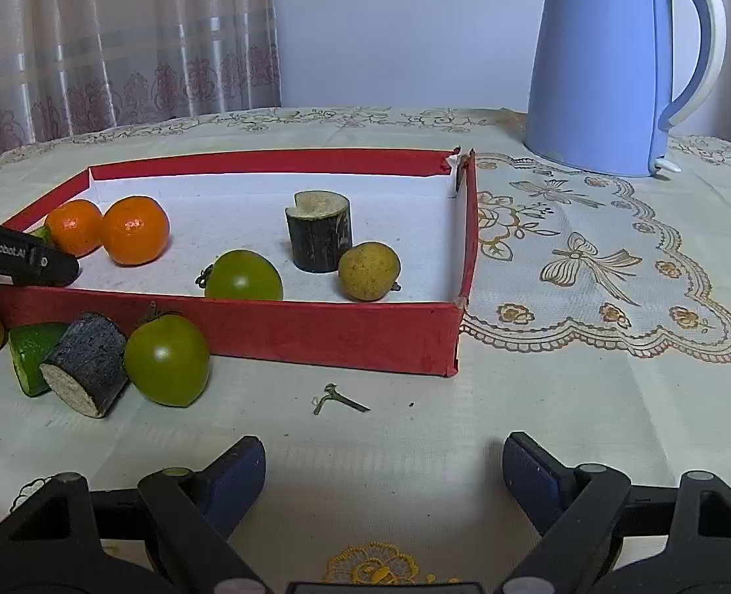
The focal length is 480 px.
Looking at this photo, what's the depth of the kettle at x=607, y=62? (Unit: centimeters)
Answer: 38.3 cm
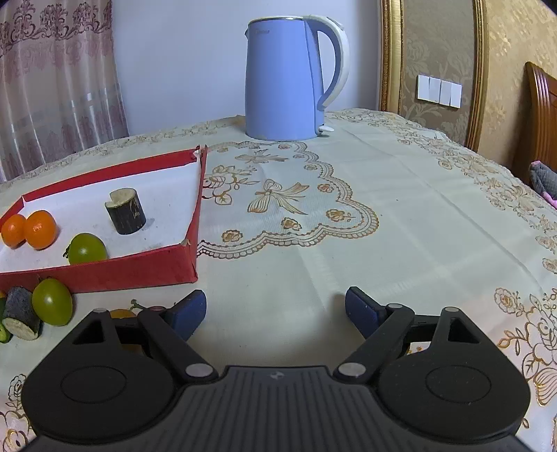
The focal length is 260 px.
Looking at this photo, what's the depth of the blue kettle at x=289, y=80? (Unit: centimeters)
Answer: 38.8 cm
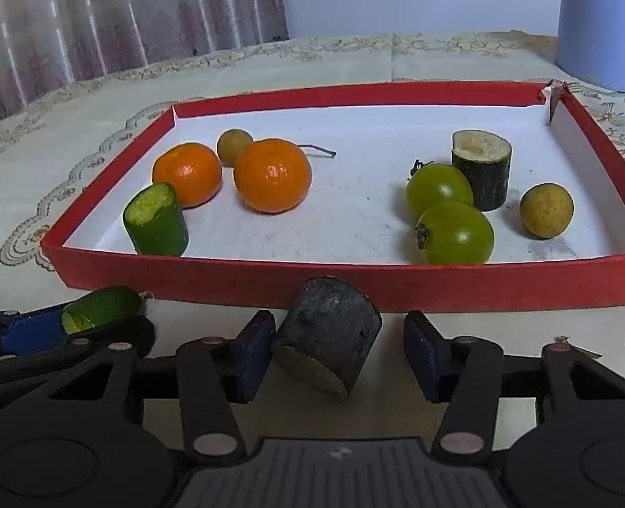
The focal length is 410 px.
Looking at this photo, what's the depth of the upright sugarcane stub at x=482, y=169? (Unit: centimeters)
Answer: 20.4 cm
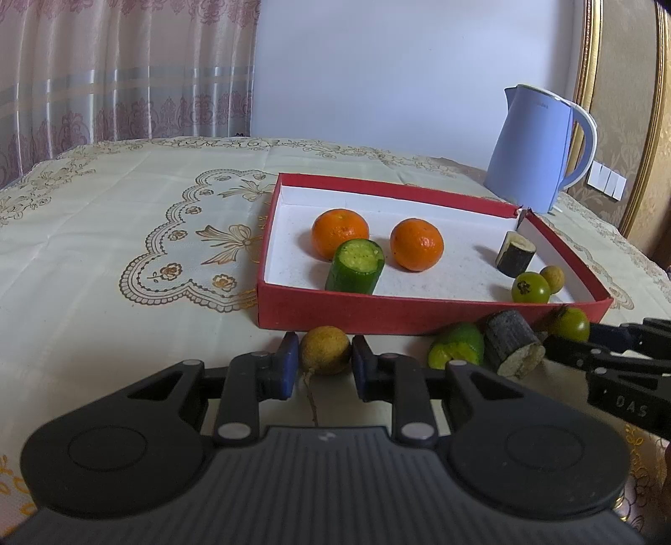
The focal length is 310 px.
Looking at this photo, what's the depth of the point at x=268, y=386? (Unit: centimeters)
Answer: 10.0 cm
